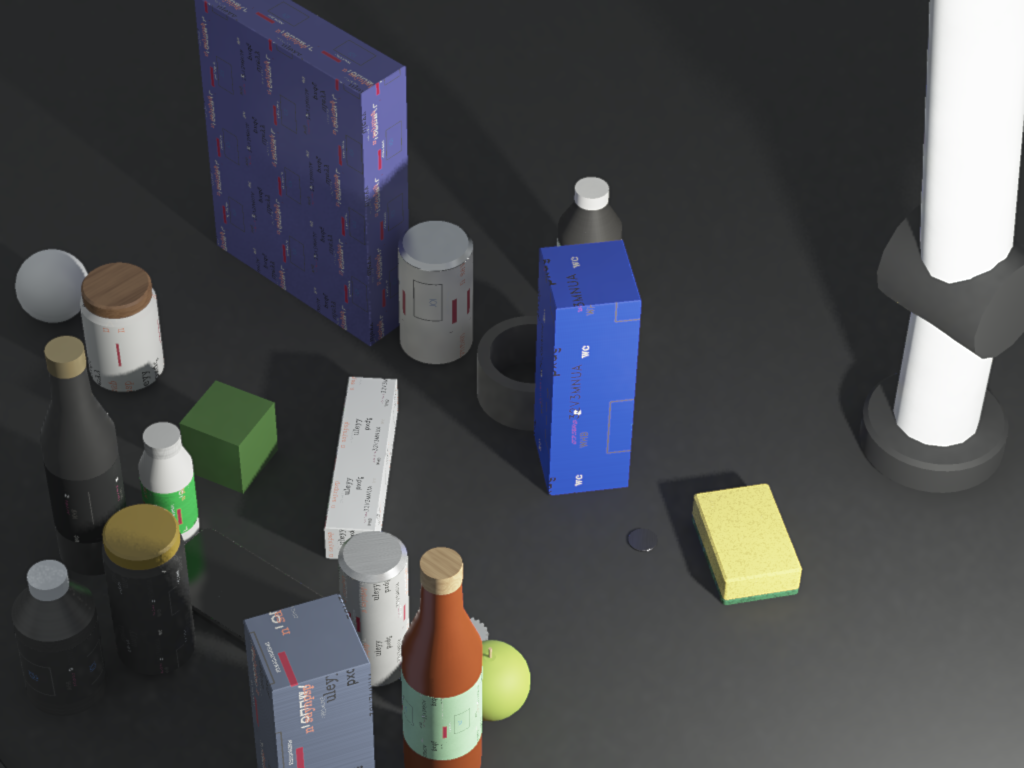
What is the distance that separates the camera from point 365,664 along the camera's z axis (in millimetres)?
1692

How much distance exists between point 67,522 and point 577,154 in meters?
0.706

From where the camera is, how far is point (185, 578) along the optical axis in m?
1.874

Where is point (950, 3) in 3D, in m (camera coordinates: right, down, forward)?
(0.313, -0.272, 1.719)

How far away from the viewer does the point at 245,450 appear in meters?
2.041

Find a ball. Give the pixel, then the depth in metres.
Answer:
(50, 285), 2.168 metres

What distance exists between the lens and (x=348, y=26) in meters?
2.549

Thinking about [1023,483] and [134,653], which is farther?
[1023,483]

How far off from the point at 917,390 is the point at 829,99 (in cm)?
52.5

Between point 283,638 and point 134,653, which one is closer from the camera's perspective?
point 283,638

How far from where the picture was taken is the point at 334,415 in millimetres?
2135

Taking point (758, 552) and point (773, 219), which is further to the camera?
point (773, 219)

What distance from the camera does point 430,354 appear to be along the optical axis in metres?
2.169

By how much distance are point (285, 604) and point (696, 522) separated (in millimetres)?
354

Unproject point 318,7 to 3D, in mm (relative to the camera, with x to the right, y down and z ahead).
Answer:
(-207, -403, 2572)

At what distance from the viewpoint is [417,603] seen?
1982mm

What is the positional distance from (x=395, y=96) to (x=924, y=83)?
2.302 ft

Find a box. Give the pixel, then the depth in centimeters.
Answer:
[585, 366], 196.7 centimeters

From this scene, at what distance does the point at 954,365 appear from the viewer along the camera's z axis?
2.005 metres
